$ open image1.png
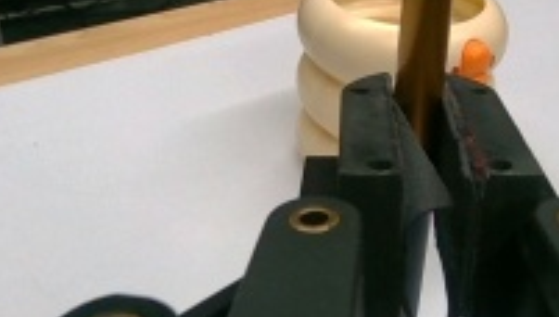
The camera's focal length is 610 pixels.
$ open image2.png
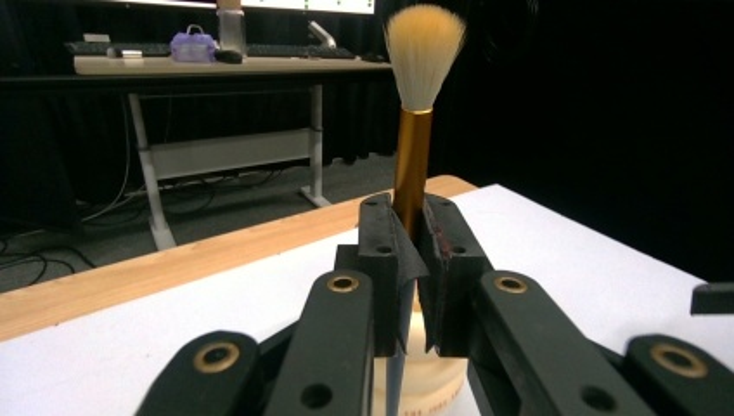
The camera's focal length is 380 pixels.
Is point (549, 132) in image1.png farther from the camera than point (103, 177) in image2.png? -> No.
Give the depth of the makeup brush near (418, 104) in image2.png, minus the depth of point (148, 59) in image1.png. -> -13.6in.
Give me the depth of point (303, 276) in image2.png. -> 15.5in.
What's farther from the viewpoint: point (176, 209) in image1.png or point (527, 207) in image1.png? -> Point (176, 209) in image1.png.
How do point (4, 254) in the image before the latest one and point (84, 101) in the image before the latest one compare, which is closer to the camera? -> Point (4, 254) in the image before the latest one.
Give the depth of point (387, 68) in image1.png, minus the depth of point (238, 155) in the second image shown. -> -56.7in.
